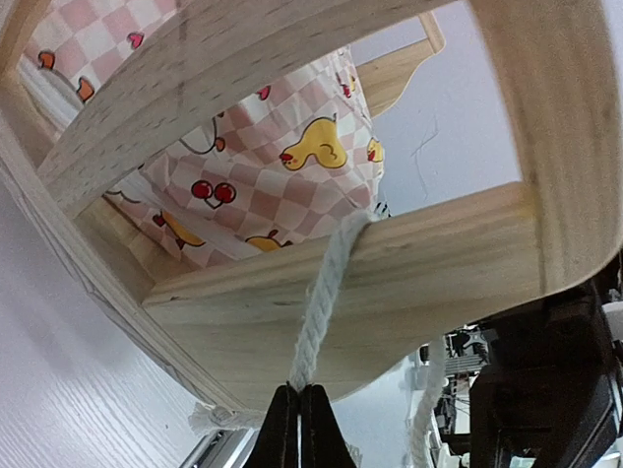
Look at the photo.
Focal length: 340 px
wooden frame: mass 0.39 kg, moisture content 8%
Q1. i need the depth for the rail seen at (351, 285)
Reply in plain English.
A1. About 9.3 centimetres.

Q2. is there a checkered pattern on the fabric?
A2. yes, the fabric has a checkered pattern.

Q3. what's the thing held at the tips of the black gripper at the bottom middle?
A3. a white rope

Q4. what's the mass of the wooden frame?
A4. the wooden frame's mass is 0.39 kg.

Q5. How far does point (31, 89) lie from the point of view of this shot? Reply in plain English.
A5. Somewhere near 10.6 centimetres.

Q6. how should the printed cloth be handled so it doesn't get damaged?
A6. gently, without snagging it on the wood

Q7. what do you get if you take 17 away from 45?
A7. 45 minus 17 is 28.

